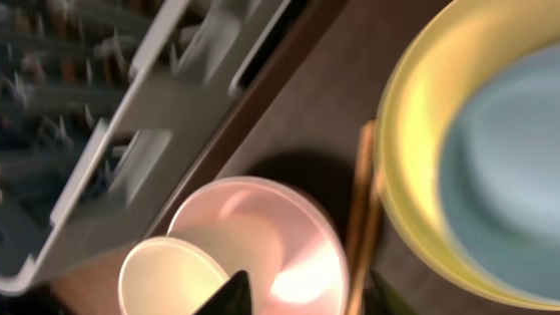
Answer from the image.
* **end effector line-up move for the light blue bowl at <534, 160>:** Right: 5.3 inches; up: 0.1 inches
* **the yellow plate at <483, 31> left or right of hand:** Right
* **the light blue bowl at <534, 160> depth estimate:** 7.4 inches
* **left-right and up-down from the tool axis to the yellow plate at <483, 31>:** Right: 3.9 inches; up: 2.8 inches
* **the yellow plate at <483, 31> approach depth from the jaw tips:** 4.9 inches
